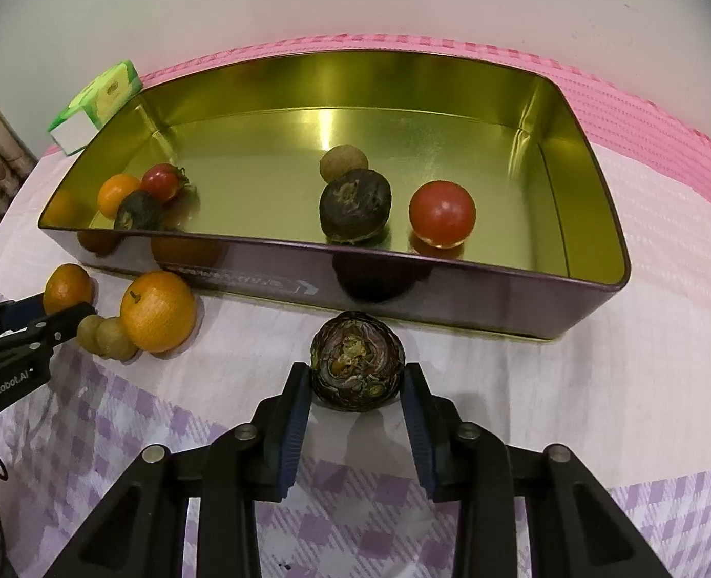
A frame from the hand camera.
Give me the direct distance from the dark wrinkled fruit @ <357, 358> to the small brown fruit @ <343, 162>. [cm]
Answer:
10.0 centimetres
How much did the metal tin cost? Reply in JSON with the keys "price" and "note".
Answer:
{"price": null, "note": "The photo doesn't show what the tin cost, so I can't tell."}
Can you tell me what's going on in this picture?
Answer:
A black robotic gripper holds a dark, round, wrinkled item in front of a shiny tin with some fruit in it, while more fruit and part of another black gripper can be seen on the left of the cloth-covered table.
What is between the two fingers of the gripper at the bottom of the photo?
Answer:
A dark, round, wrinkled item
